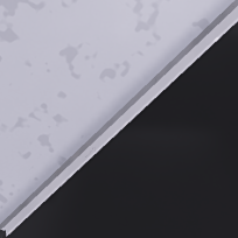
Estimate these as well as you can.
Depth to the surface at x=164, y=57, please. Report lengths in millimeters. 102
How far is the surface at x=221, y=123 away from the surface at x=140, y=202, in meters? 0.030
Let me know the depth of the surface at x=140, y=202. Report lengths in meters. 0.112
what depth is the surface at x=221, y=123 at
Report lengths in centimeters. 10.0
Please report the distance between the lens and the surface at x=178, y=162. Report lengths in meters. 0.106
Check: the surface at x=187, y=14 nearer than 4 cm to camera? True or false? False
